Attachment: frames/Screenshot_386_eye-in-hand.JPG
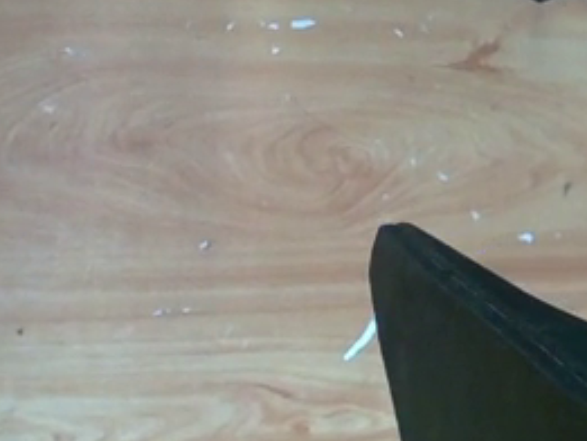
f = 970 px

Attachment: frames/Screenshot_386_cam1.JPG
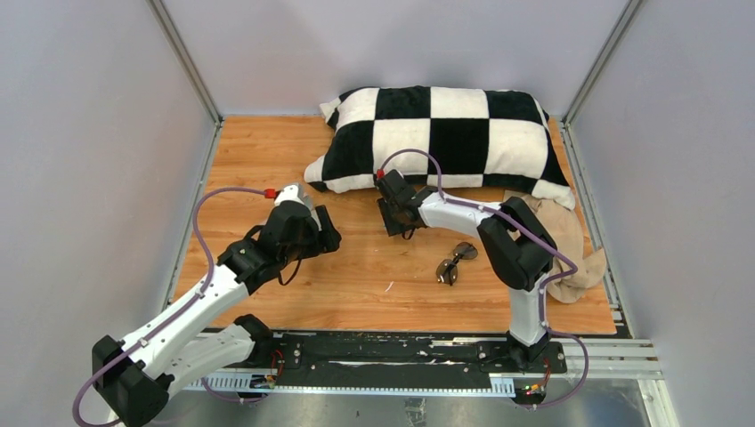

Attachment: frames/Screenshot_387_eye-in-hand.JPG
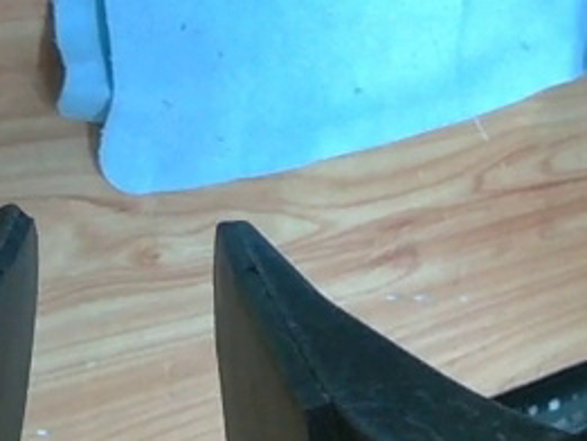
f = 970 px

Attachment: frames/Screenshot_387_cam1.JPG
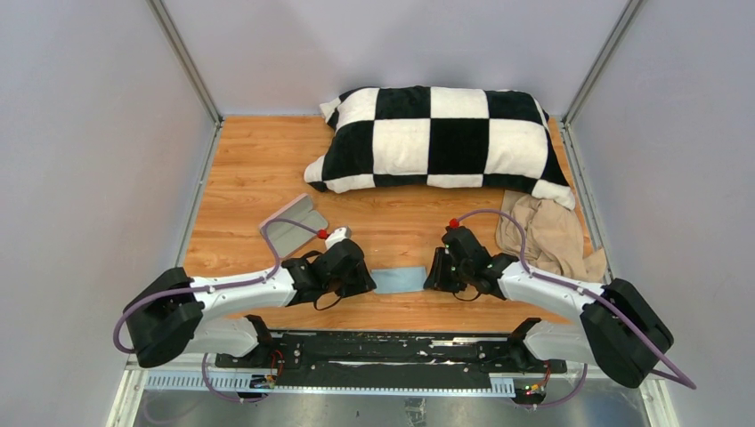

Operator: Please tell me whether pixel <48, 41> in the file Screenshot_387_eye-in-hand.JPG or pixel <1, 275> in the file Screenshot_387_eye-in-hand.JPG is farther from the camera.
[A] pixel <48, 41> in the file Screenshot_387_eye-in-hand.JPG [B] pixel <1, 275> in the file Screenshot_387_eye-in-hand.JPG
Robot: [A] pixel <48, 41> in the file Screenshot_387_eye-in-hand.JPG
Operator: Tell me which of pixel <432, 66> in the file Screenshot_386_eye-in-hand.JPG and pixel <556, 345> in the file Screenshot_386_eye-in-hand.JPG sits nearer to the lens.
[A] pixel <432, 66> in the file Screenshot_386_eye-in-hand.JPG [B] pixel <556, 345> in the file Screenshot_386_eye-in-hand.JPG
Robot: [B] pixel <556, 345> in the file Screenshot_386_eye-in-hand.JPG
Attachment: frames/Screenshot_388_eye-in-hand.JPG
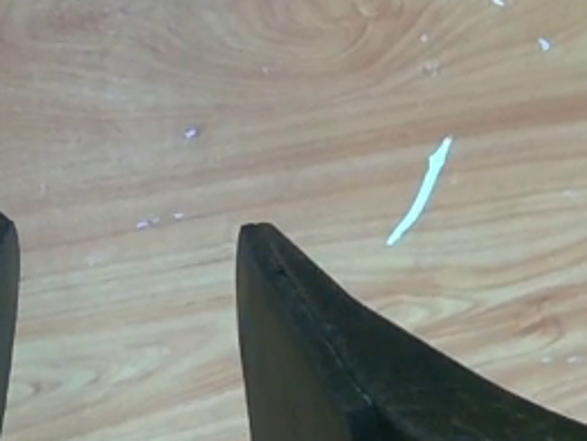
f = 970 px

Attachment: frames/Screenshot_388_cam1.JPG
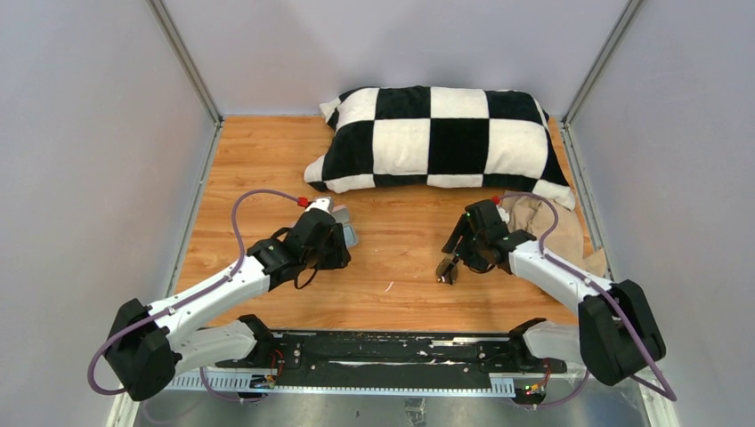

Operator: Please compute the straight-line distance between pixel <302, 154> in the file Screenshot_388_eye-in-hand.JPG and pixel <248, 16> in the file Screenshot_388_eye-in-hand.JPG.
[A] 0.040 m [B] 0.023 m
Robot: [A] 0.040 m
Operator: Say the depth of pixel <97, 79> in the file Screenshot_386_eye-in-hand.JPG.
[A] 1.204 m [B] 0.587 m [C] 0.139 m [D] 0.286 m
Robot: [D] 0.286 m
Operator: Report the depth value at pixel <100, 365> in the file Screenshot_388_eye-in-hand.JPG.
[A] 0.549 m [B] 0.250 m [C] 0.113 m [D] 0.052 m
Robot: [B] 0.250 m
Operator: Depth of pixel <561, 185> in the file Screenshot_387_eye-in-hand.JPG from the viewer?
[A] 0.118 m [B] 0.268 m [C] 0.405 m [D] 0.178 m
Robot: [B] 0.268 m
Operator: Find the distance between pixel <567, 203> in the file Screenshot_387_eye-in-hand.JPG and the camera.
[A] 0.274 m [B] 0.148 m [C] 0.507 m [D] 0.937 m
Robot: [A] 0.274 m
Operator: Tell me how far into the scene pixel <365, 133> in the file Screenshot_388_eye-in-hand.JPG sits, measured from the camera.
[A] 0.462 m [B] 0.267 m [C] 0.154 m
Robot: [B] 0.267 m
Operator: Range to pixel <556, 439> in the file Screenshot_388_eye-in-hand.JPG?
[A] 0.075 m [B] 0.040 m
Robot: [A] 0.075 m
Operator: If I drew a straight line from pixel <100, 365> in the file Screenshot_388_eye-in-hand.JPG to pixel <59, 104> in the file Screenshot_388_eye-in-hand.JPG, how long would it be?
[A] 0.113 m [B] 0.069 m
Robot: [B] 0.069 m
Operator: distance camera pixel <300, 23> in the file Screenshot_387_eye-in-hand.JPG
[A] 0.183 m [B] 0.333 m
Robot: [A] 0.183 m
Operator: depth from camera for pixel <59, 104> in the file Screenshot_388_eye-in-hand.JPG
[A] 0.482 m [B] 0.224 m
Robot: [B] 0.224 m
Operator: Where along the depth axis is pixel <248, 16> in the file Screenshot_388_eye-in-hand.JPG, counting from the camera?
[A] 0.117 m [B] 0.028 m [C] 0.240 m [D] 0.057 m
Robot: [C] 0.240 m
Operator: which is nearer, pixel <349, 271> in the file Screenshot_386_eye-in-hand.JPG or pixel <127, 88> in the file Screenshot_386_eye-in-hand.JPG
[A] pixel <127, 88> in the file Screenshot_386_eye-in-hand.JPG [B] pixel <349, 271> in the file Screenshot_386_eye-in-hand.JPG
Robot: [A] pixel <127, 88> in the file Screenshot_386_eye-in-hand.JPG
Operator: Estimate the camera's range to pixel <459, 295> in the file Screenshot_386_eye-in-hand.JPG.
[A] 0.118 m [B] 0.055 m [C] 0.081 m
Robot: [A] 0.118 m
